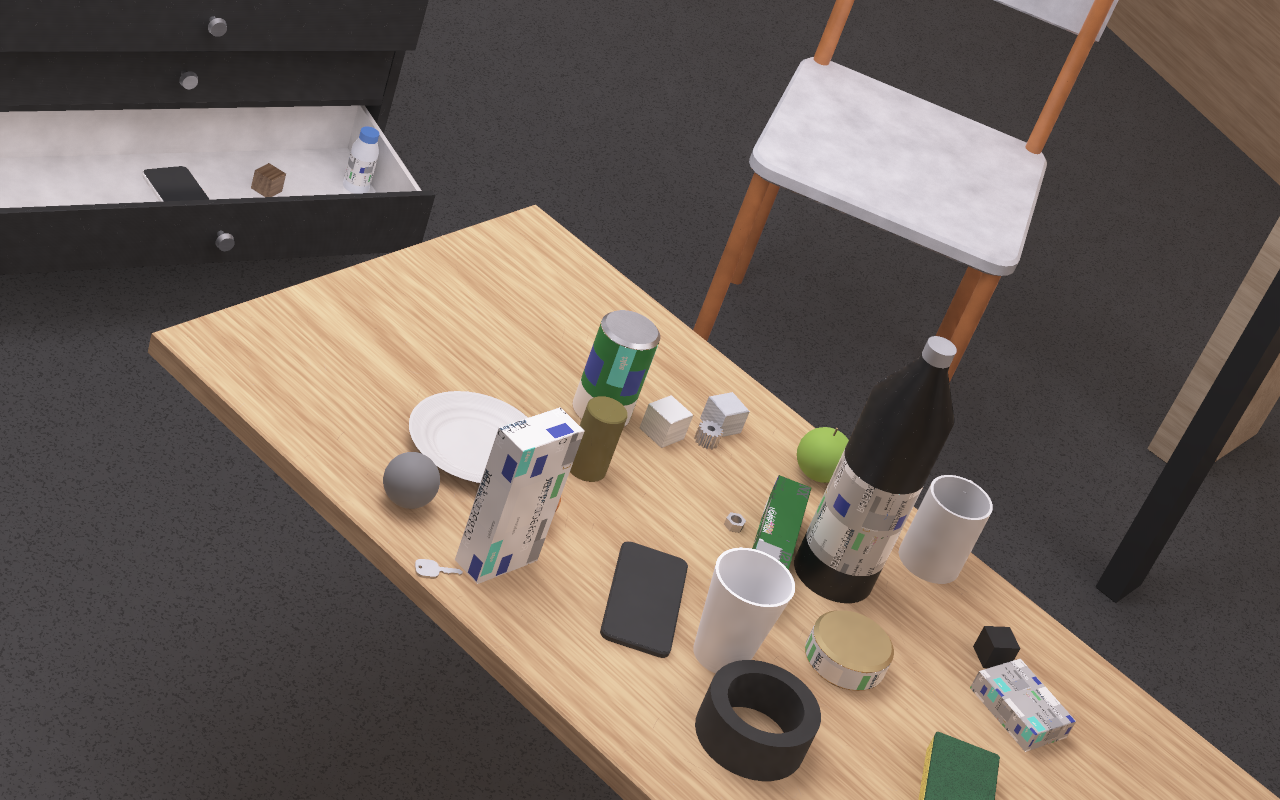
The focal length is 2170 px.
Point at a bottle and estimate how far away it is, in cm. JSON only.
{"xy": [879, 477], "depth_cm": 216.1}
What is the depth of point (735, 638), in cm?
208.3
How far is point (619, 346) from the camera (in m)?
2.297
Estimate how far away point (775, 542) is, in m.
2.233
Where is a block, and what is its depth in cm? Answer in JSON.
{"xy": [996, 646], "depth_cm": 223.1}
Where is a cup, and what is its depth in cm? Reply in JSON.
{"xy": [741, 606], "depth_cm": 205.4}
